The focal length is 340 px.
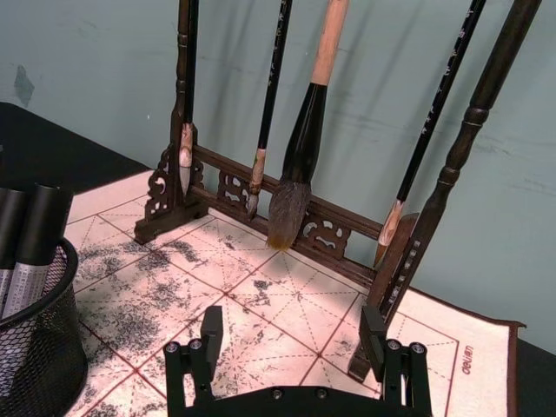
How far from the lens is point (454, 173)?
224 millimetres

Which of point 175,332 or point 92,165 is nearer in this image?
point 175,332

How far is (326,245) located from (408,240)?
7.4 cm

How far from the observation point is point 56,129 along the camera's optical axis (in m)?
0.60

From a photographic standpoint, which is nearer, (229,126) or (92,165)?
(229,126)

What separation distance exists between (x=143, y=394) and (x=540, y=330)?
14.40 inches

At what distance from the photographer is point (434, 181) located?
1.111 feet

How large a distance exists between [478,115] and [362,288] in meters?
0.21

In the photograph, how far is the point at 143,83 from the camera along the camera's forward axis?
49.3 centimetres

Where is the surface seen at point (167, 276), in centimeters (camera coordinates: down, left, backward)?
(6.6, 10.5, -32.9)

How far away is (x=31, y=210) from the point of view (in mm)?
184

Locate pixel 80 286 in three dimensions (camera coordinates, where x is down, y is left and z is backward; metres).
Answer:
(0.069, 0.174, -0.301)

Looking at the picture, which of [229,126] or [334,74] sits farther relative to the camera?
[229,126]

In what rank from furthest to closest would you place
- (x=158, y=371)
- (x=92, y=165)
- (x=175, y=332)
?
1. (x=92, y=165)
2. (x=175, y=332)
3. (x=158, y=371)

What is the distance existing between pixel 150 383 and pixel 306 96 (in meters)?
0.23

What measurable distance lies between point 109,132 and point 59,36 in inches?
6.57

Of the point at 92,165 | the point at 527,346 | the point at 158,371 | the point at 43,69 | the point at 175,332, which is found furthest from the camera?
the point at 43,69

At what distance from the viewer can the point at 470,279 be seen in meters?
0.35

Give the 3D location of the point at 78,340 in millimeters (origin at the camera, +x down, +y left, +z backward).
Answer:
(85, 128, -220)

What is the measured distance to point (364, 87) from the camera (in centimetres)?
34.2

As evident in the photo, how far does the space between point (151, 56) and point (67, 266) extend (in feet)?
1.23

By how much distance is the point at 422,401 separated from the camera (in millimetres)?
116

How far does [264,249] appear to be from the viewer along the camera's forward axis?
0.39 metres
